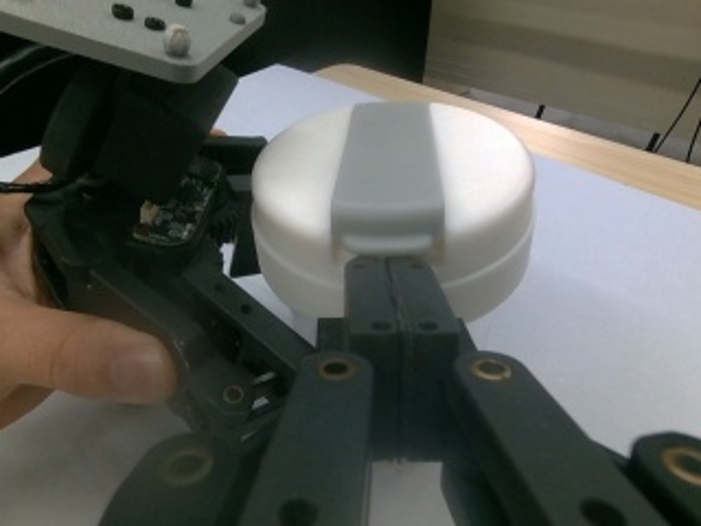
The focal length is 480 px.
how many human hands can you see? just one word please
one
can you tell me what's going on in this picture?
a dark gripper's closed jaws are in front of a round white container with a grey latch on a white surface, while a hand holds another dark gripper-like device at the left.
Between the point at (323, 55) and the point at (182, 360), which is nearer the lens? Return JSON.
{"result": "point at (182, 360)"}
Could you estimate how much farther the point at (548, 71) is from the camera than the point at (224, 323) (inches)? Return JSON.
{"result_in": 48}
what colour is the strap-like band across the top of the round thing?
the band is grey.
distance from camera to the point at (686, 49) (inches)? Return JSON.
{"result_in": 44}
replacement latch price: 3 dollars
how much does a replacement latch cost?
3 dollars
